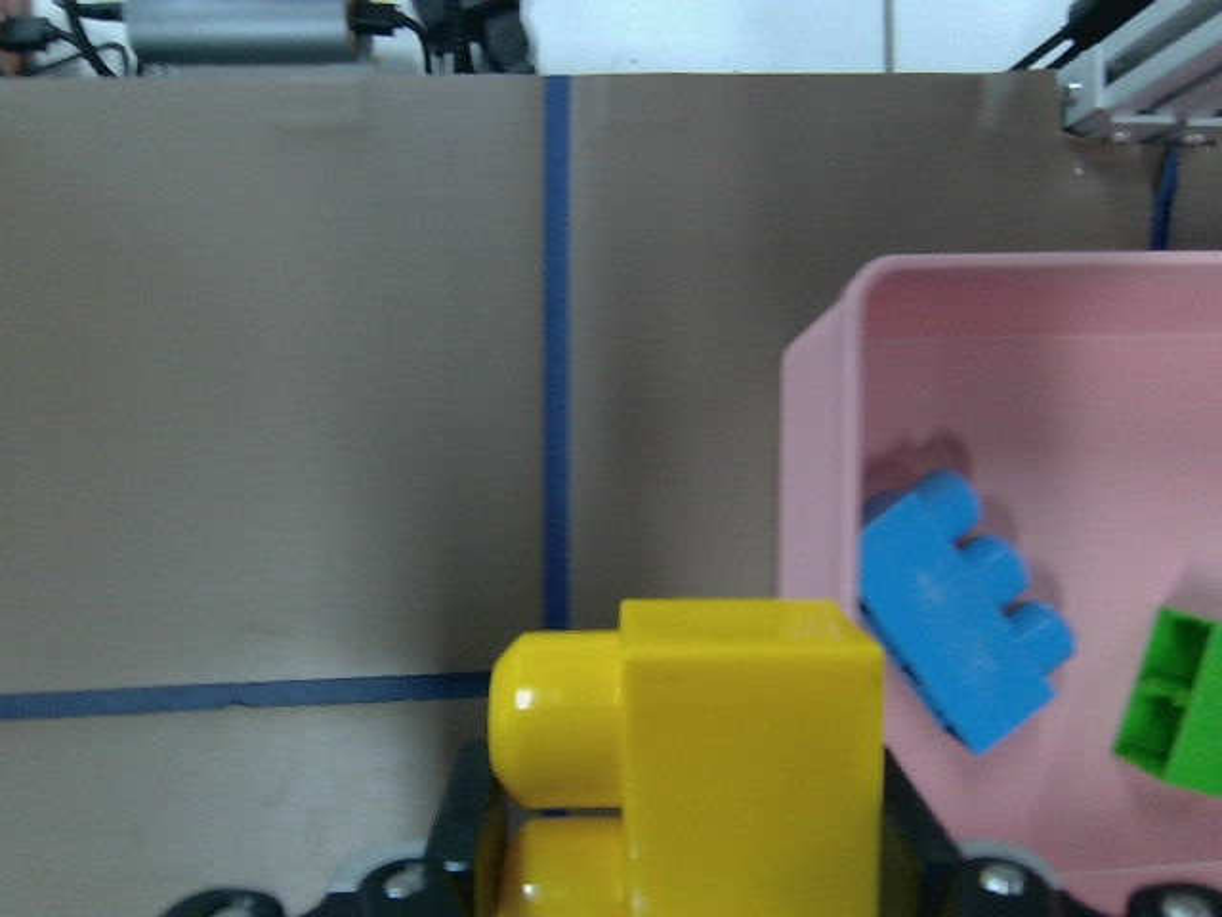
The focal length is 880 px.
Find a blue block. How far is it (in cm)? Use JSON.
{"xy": [940, 593], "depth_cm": 29.3}
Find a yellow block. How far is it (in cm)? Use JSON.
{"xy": [718, 721], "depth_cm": 12.7}
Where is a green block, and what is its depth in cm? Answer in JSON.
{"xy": [1169, 736], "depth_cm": 33.5}
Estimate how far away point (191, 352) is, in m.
0.319
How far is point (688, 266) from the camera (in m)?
0.332
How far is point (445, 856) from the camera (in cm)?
11.6
